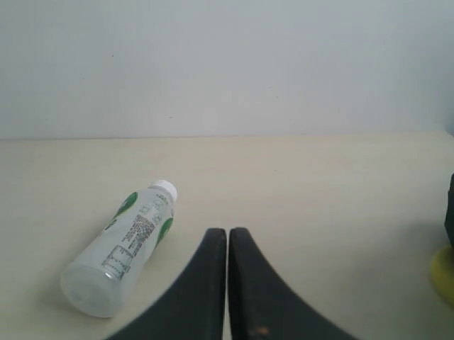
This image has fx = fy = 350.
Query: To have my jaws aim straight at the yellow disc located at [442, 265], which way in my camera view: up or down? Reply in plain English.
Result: Nudge it down.
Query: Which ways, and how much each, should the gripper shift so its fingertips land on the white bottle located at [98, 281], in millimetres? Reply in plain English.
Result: 110 mm left, 134 mm down and 148 mm forward in the gripper frame.
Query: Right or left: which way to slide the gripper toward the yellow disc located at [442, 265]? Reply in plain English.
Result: Right!
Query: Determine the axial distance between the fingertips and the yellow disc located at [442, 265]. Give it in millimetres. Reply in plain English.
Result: Roughly 194 mm ahead of the tips.
